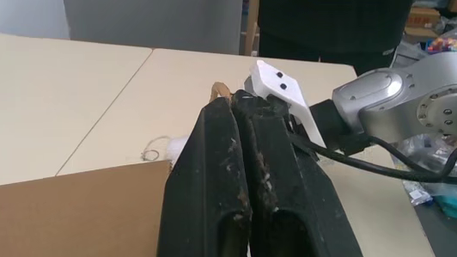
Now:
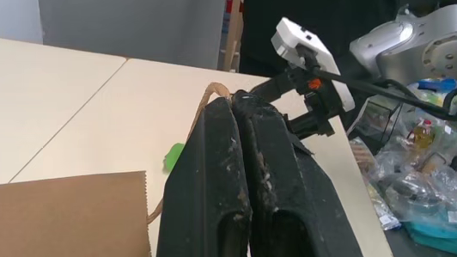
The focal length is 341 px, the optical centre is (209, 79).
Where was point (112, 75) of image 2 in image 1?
[140, 66]
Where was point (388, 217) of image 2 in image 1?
[419, 191]
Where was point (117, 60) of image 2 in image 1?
[143, 51]
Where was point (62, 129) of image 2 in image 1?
[97, 122]
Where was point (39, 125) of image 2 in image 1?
[76, 119]
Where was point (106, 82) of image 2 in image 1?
[134, 74]
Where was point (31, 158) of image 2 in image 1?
[72, 150]
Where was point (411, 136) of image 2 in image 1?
hidden
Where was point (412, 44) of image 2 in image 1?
moved
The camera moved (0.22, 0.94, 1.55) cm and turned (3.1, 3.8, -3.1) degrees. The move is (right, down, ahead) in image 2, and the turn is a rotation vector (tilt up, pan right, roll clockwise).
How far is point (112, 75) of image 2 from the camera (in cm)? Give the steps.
Same point in image 1: (140, 66)
Lens distortion: small
With the camera's turn undone = (140, 66) rotated by (-3.1, -3.8, 3.1) degrees = (117, 80)
Shift in x = 117 - 112 = 5 px, too small to triangulate
Depth by eye ≈ 57.1 cm
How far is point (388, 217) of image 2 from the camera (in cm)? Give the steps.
Same point in image 1: (419, 191)
Lens distortion: small
With the camera's turn undone = (419, 191) rotated by (-3.1, -3.8, 3.1) degrees = (386, 218)
Shift in x = 386 - 388 = -2 px, too small to triangulate
Depth by eye ≈ 108.9 cm
